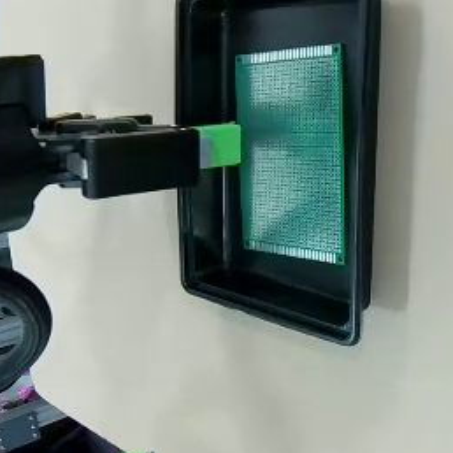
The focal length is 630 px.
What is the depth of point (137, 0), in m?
0.41
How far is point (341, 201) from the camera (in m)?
0.34
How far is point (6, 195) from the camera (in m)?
0.26
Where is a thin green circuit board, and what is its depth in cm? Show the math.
Location: (290, 90)
Opposite edges: (288, 49), (293, 256)
Span in pixels = sqrt((293 - 288)^2 + (256 - 49)^2) = 207 px
Real span ≈ 12.0 cm
Distance from the camera = focal length * real span / span in pixels = 630 * 12.0 / 207 = 36.5 cm
